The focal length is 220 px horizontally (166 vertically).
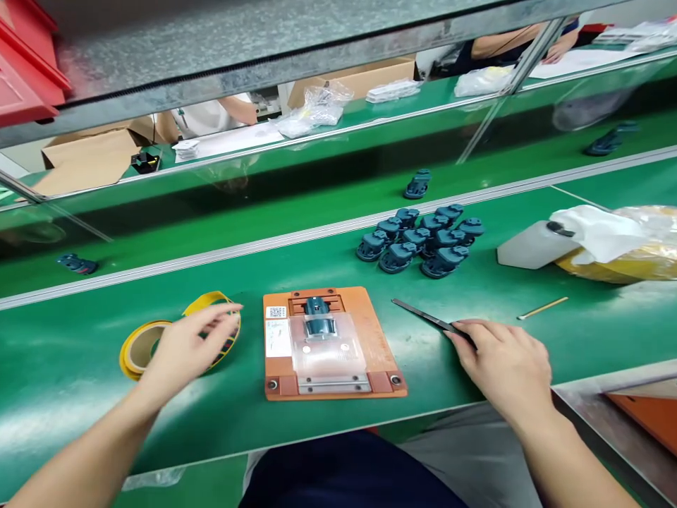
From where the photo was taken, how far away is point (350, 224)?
0.52 metres

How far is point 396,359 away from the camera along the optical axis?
1.216 feet

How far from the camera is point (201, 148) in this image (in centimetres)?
80.1

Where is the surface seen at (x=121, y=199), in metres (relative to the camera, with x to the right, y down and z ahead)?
(-0.932, -0.316, 0.748)

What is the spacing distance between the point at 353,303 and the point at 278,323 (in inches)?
5.29

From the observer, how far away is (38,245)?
2.638ft

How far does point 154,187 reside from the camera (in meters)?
0.78

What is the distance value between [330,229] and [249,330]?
0.31 m

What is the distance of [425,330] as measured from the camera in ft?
1.32

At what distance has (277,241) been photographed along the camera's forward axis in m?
0.46

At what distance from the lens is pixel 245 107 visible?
0.86 meters

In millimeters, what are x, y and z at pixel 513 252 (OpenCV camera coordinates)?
(280, -4, 476)

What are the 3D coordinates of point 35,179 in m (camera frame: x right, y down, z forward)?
(-1.499, -0.504, 0.729)

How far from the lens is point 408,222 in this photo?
485 mm
